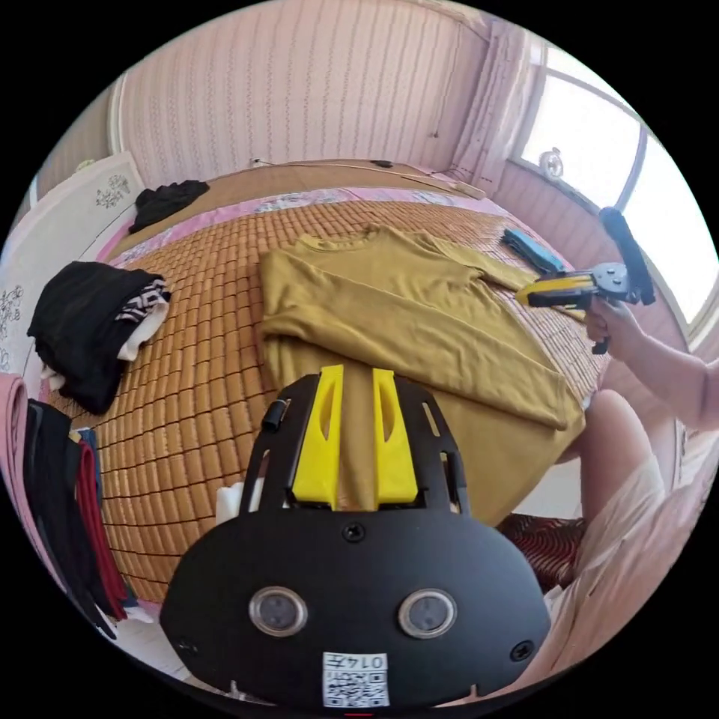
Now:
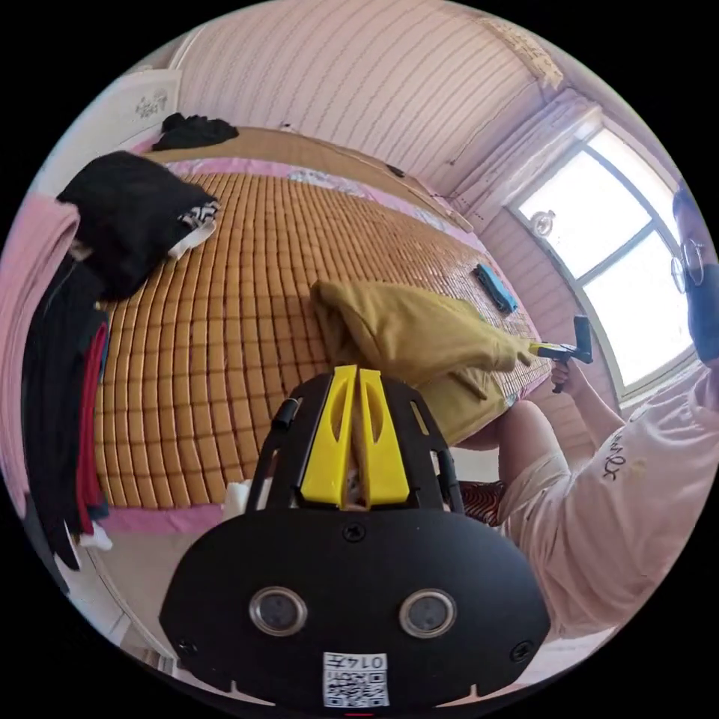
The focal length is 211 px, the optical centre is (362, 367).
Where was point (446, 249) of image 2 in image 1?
[461, 224]
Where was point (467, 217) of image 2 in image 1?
[475, 184]
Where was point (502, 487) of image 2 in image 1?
[582, 527]
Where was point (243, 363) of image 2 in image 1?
[209, 469]
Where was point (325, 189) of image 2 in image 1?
[299, 209]
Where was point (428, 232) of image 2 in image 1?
[434, 212]
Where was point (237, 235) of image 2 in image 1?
[194, 303]
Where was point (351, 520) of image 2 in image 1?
on the gripper
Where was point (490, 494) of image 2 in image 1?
[567, 540]
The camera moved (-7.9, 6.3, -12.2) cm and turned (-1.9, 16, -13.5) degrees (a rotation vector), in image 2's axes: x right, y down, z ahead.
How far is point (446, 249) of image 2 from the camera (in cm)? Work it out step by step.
Same point in image 1: (461, 224)
Lens distortion: too large to triangulate
Estimated depth ~ 77.0 cm
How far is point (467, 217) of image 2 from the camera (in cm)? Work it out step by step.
Same point in image 1: (475, 184)
Lens distortion: too large to triangulate
Estimated depth ~ 156.6 cm
